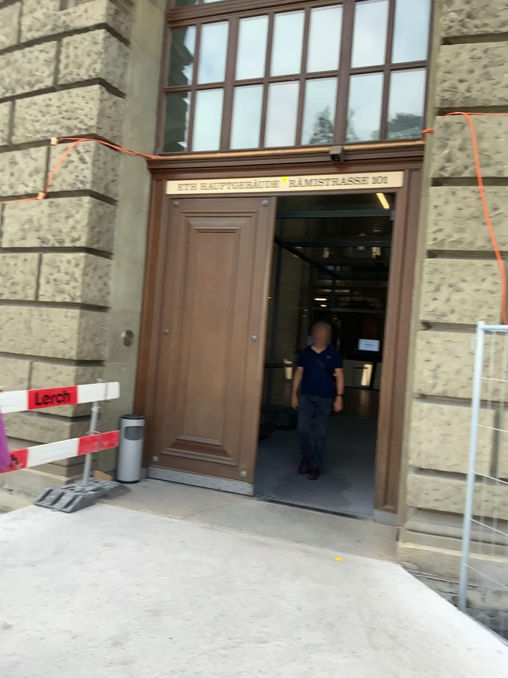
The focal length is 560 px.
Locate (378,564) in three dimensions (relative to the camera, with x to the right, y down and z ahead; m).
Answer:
(0.82, 1.51, 3.75)

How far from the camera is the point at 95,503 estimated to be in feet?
15.2

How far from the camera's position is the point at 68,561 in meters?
3.57

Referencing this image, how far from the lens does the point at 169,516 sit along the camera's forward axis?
4.45 metres

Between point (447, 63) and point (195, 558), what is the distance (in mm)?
3822

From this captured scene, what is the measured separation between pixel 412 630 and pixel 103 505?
8.57ft

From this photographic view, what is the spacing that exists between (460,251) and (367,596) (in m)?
2.34

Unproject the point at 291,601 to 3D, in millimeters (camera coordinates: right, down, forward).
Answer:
(209, 1533, 3281)

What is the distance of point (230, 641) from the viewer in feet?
9.39

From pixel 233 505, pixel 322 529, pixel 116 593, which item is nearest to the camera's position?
pixel 116 593

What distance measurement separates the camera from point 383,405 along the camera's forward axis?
4.82 metres

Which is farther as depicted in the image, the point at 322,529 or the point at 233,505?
the point at 233,505

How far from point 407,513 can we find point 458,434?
669mm

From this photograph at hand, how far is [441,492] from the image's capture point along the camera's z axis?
12.8 feet

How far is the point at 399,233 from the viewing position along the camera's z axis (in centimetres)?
500

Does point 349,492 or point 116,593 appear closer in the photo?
point 116,593

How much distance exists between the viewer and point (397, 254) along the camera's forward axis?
4.97 m

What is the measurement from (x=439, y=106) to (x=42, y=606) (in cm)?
405

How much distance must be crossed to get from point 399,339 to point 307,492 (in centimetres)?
157

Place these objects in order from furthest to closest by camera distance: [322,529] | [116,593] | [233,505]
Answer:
[233,505], [322,529], [116,593]

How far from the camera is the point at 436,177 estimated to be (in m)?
3.99

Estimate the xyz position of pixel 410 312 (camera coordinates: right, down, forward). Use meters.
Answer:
(1.19, -0.19, 4.33)
